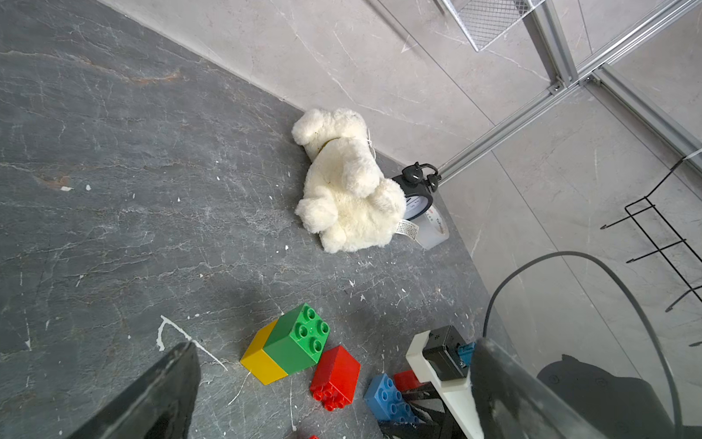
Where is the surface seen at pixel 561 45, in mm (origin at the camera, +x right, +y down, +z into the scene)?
(464, -361, 649)

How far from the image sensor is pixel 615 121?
723 mm

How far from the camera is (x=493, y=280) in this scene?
2.804 feet

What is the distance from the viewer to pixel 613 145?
0.719 metres

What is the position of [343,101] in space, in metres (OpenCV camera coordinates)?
(-0.018, -0.246, 0.629)

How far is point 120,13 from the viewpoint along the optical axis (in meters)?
0.353

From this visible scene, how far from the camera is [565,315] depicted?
0.740 meters

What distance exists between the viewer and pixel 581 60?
2.414ft

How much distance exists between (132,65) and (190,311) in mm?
292

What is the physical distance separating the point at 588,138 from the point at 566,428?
908 millimetres

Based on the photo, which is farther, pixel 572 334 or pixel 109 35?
pixel 572 334

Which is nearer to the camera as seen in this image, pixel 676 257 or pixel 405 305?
pixel 405 305

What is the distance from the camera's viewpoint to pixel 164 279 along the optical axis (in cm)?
25.2

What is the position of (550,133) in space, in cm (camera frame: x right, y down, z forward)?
(53.6, -22.1, 81.0)

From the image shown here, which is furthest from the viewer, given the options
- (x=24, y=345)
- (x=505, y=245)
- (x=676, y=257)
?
(x=505, y=245)

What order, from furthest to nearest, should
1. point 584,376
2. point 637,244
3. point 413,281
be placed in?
point 637,244, point 413,281, point 584,376

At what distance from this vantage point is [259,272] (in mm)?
325

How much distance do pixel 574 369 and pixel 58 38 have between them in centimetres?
54.4

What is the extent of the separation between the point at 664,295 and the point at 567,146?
0.355m

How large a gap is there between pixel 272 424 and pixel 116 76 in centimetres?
37.8

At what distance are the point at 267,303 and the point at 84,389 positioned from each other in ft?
0.497

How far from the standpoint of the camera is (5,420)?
6.36 inches

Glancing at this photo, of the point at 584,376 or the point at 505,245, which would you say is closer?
the point at 584,376
